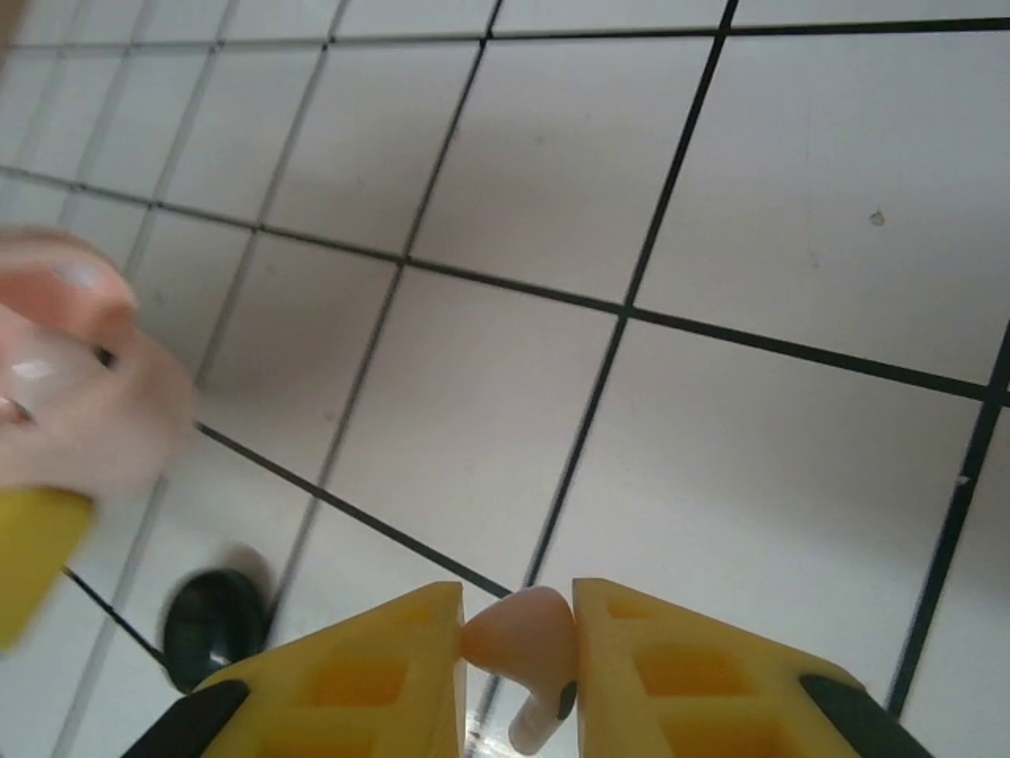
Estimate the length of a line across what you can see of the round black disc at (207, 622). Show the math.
Physical span ≈ 4.4 cm
Opposite edges: (161, 649), (261, 592)
Span in pixels = sqrt((261 - 161)^2 + (649 - 592)^2) = 115 px
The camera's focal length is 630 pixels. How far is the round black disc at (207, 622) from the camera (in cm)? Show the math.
Distance from the camera = focal length * physical span / span in pixels = 630 * 4.4 / 115 = 24.1 cm
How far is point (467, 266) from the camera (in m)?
0.239
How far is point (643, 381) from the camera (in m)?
0.196
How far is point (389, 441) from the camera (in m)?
0.239
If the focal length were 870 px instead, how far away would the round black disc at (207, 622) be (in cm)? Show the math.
Distance from the camera = focal length * physical span / span in pixels = 870 * 4.4 / 115 = 33.3 cm
